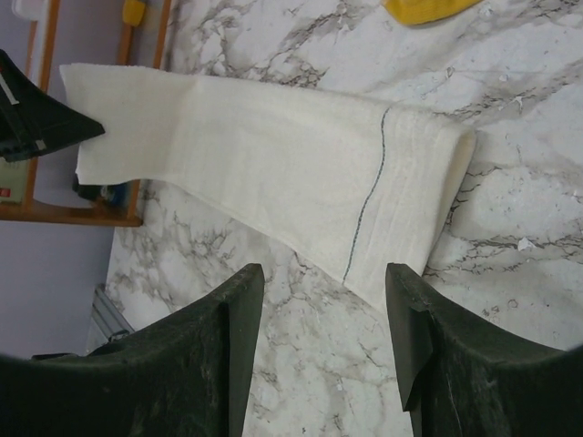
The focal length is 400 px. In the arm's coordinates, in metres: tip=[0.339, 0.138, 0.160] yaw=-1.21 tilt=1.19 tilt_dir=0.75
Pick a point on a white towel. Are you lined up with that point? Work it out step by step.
White towel: pixel (331, 167)
Where the gripper would land, going straight down: (486, 274)
Error right in the picture ~ -0.136 m
Error up in the picture ~ 0.098 m
Picture right, in the arm's axes = (cos(yaw), sin(yaw)) = (cos(-1.21), sin(-1.21)) = (0.353, -0.936)
Picture up, in the arm's axes = (-sin(yaw), cos(yaw)) = (0.936, 0.353)
Move = error right * picture right + error up * picture up = -0.136 * (0.353, -0.936) + 0.098 * (0.936, 0.353) = (0.044, 0.162) m
Target = tip + move = (0.339, 0.138) + (0.044, 0.162) = (0.383, 0.300) m
Distance to move = sqrt(0.044**2 + 0.162**2) = 0.168 m
Lined up (within 0.02 m)? 0.168 >= 0.02, so no
